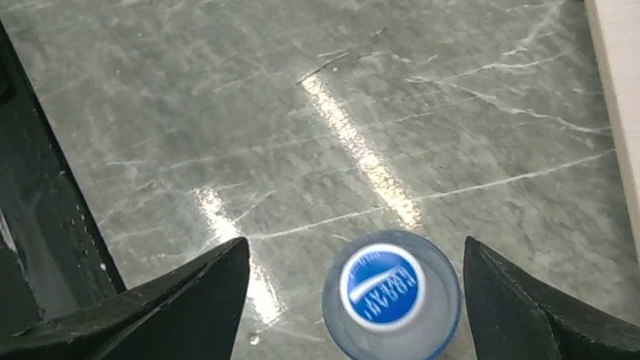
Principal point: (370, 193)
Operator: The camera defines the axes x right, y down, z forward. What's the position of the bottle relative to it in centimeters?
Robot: [0.8, 3.6, 14.9]
